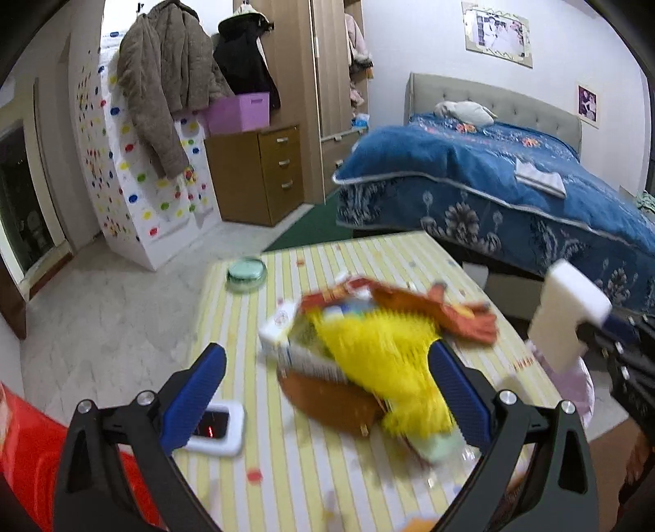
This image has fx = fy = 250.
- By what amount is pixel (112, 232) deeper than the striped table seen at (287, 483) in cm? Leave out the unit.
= 106.3
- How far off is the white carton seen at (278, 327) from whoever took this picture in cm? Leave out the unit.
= 27.7
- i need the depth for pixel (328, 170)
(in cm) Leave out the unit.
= 165.0
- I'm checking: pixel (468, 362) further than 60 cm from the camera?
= no
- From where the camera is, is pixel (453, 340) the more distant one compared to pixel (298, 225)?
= no
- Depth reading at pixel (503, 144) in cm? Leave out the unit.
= 127.9
